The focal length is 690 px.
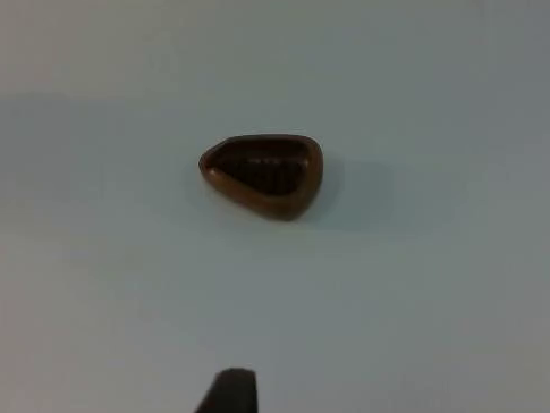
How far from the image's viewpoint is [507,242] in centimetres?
48.5

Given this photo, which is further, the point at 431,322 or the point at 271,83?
the point at 271,83

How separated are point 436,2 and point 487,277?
0.33 meters

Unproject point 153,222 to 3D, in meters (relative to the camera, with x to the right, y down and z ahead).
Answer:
(-0.090, 0.012, 0.516)

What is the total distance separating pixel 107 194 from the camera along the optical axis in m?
0.54

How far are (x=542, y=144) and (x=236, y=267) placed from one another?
264 millimetres

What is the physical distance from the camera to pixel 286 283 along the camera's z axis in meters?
0.47

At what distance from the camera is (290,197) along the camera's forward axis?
49.5 centimetres

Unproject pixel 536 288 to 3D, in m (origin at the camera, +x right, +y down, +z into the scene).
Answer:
(0.174, 0.055, 0.457)

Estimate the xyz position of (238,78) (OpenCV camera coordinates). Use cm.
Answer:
(-3.3, -11.5, 62.6)

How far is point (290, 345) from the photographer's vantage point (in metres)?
0.44

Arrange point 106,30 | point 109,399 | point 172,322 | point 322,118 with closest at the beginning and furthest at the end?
point 109,399 → point 172,322 → point 322,118 → point 106,30

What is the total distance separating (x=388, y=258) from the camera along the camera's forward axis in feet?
1.58

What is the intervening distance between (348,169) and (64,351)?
248 millimetres

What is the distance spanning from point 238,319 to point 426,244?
14.4cm

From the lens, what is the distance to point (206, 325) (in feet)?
1.49

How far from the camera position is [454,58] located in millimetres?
629

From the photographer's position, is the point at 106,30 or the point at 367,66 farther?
the point at 106,30

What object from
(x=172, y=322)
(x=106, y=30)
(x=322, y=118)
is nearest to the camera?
(x=172, y=322)

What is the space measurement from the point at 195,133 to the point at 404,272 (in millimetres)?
217

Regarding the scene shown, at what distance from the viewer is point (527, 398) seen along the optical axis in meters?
0.41

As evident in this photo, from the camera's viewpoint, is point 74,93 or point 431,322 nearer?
point 431,322

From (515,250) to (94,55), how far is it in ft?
1.37
